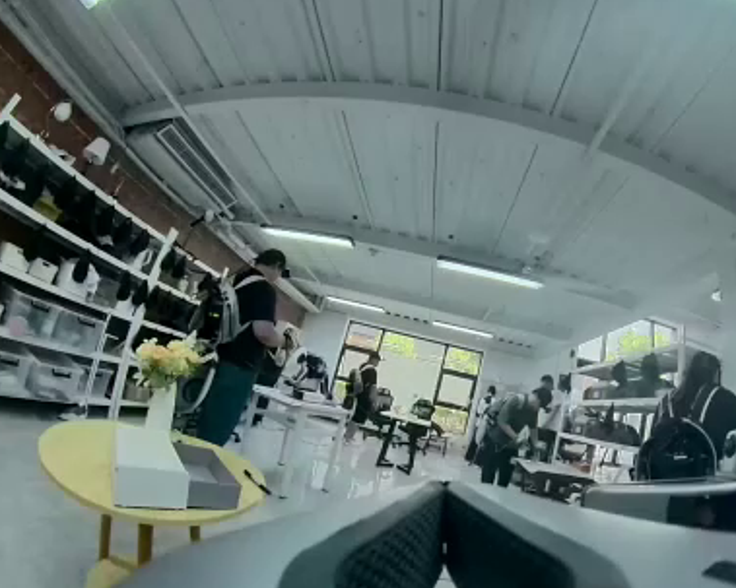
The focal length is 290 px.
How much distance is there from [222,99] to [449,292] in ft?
12.32

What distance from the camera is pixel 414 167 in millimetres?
2463

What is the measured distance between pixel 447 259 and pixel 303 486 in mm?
2619

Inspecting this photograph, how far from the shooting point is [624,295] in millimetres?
2705

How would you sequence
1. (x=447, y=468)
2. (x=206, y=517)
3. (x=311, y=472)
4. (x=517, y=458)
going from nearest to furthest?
(x=206, y=517) < (x=517, y=458) < (x=311, y=472) < (x=447, y=468)

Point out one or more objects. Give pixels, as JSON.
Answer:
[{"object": "white box", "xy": [148, 470]}, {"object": "grey open box", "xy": [210, 478]}]

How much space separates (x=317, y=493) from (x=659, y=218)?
3766 millimetres

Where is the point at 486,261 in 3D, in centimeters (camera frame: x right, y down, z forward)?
(136.5, -41.8, 324.2)

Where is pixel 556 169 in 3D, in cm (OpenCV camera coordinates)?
(134.3, -98.7, 184.2)

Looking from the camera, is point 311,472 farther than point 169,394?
Yes

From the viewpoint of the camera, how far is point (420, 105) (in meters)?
1.67

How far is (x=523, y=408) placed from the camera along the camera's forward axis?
2.46 meters

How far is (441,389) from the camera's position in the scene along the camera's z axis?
4.24 metres

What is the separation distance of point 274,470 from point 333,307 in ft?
9.76

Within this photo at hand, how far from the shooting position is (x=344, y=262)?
475.2 cm

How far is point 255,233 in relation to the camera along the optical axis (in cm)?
457.6

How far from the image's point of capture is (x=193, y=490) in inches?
18.76

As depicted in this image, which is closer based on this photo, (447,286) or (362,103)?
(362,103)
